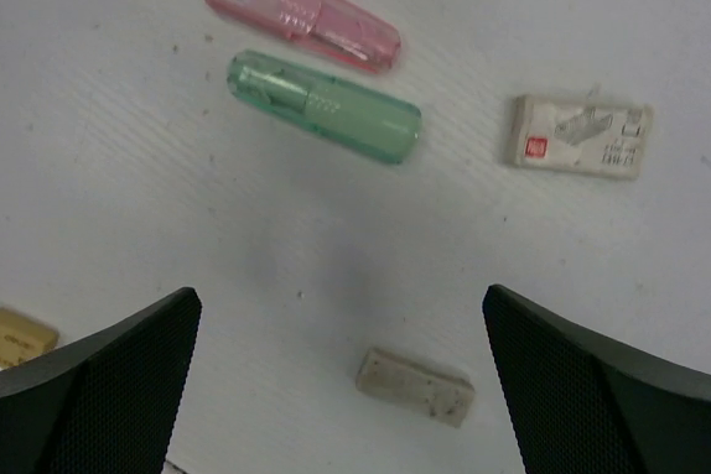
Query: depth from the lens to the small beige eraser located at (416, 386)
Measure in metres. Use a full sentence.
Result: The estimated depth of the small beige eraser located at (416, 386) from the camera is 0.23 m.
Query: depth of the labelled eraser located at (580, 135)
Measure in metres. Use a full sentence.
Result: The estimated depth of the labelled eraser located at (580, 135) from the camera is 0.20 m.
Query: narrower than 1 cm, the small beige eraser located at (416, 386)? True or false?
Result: False.
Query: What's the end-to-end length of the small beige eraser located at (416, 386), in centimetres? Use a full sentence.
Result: The longest visible dimension of the small beige eraser located at (416, 386) is 6 cm.
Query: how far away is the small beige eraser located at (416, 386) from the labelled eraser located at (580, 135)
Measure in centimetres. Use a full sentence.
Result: The 3D distance between the labelled eraser located at (580, 135) and the small beige eraser located at (416, 386) comes to 13 cm.
